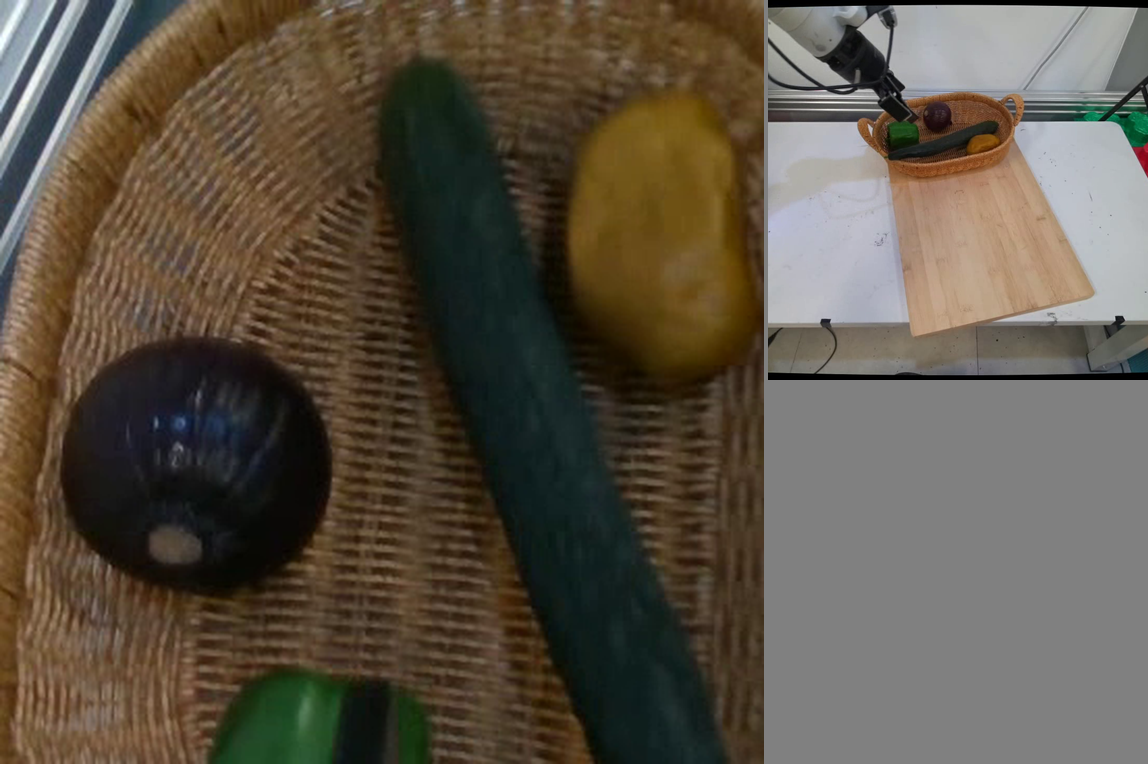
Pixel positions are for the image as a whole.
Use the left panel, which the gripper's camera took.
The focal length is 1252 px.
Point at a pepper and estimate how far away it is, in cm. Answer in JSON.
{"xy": [312, 752], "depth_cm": 33.4}
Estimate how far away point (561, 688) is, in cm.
39.1
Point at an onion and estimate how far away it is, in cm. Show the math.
Location: (193, 459)
Edge pixels: (63, 451), (328, 477)
Apparent span = √((328 - 63)² + (477 - 451)²) = 266 px
Real span ≈ 7.7 cm
Distance from the camera = focal length · real span / apparent span = 1252 · 7.7 / 266 = 36.2 cm
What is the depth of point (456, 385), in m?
0.387
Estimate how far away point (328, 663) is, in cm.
40.5
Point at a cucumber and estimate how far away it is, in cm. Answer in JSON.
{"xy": [567, 489], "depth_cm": 35.7}
